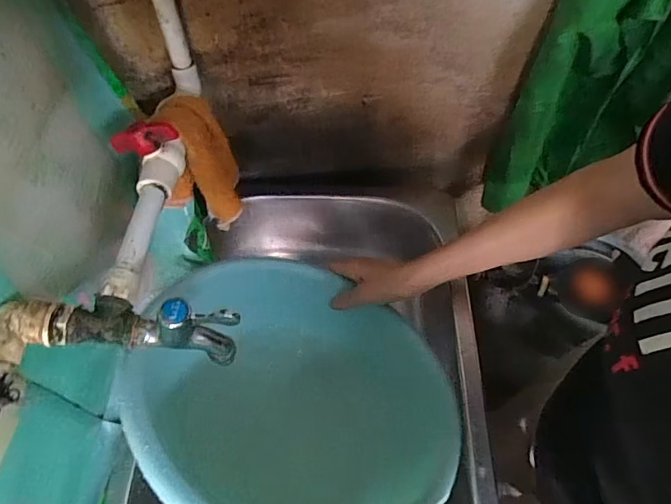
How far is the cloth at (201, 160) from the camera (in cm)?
49.2
